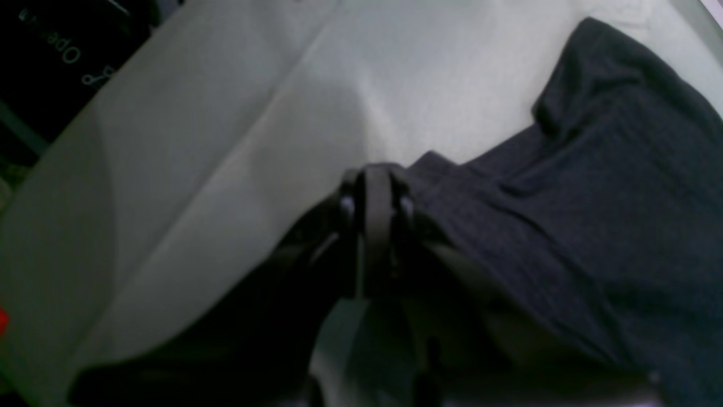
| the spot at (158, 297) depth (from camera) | 0.212 meters. |
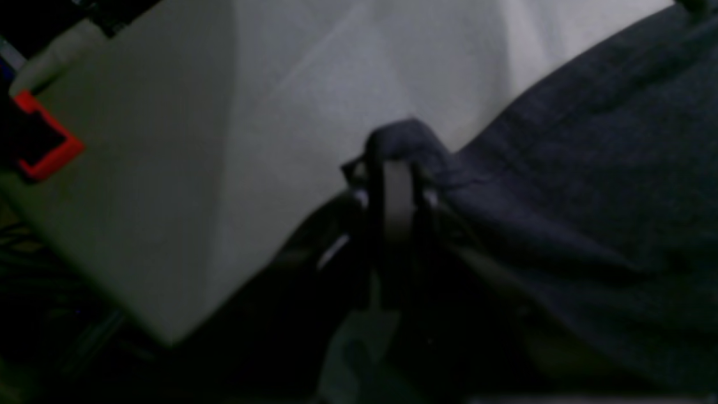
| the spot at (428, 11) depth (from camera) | 0.245 meters. |
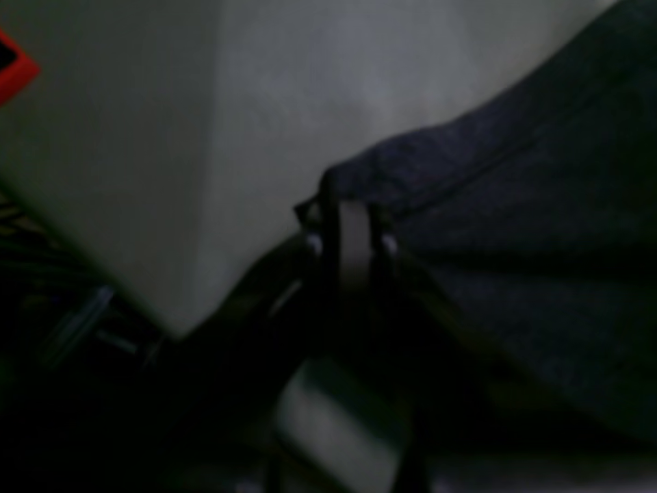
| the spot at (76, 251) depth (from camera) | 0.150 meters. |
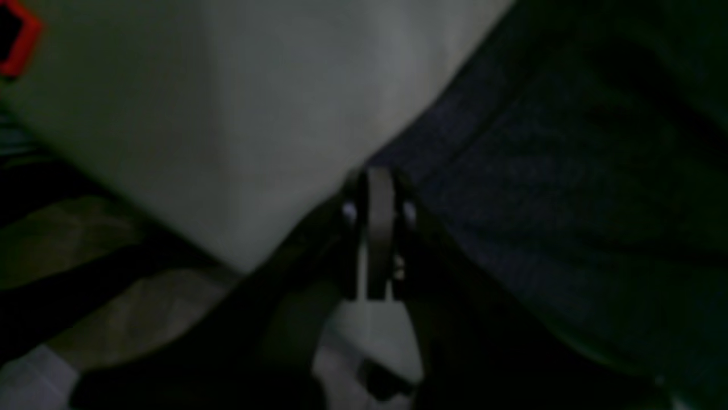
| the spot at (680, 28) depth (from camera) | 0.111 meters. |
